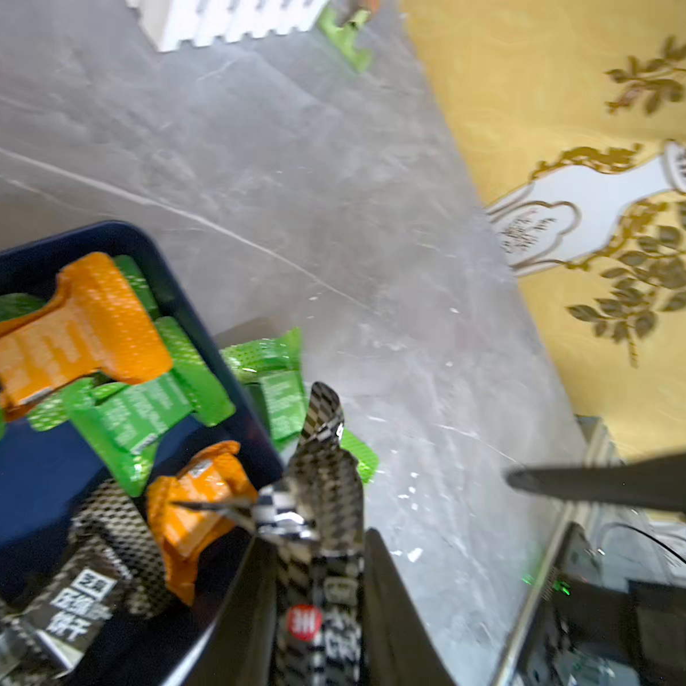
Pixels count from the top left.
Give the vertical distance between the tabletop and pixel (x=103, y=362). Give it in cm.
It's 3.9 centimeters up.

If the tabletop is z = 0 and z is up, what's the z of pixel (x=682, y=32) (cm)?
It's 23.8 centimeters up.

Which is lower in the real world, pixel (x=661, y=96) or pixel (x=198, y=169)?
Pixel (x=198, y=169) is lower.

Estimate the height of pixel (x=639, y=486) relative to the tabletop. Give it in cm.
It's 21.4 centimeters up.

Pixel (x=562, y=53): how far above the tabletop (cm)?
It's 13.7 centimeters up.

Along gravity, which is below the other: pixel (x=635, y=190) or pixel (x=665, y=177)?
It's pixel (x=635, y=190).

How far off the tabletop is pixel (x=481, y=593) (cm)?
Its height is 0.0 centimeters.

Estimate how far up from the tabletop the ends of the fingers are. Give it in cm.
The tips are 17.0 centimeters up.

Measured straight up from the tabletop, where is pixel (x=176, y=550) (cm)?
Its height is 2.5 centimeters.

